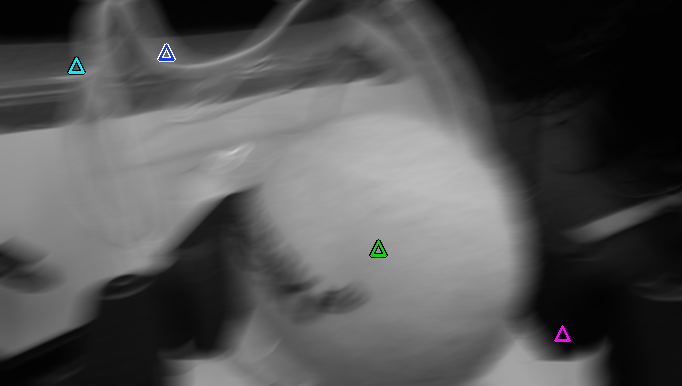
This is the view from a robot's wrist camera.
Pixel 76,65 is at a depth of 1.234 m.
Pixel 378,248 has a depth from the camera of 0.059 m.
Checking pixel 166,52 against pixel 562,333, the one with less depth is pixel 562,333.
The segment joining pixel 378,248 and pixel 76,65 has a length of 1.578 m.
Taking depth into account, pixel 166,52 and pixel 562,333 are 0.219 m apart.
